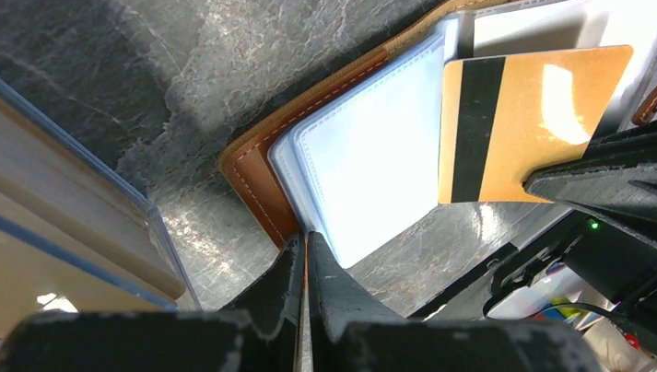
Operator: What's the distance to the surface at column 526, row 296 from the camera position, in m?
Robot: 0.418
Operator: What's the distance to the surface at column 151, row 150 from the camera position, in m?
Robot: 0.101
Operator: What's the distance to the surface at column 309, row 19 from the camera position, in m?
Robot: 0.102
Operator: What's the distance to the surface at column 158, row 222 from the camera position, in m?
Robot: 0.110
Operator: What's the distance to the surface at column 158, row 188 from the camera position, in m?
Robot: 0.109
